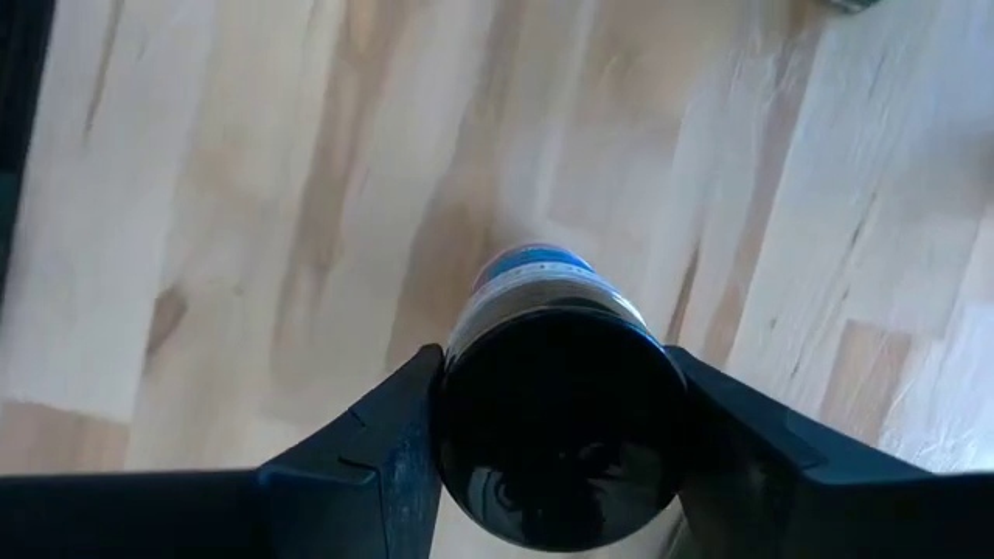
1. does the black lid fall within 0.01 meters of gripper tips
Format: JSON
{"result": false}
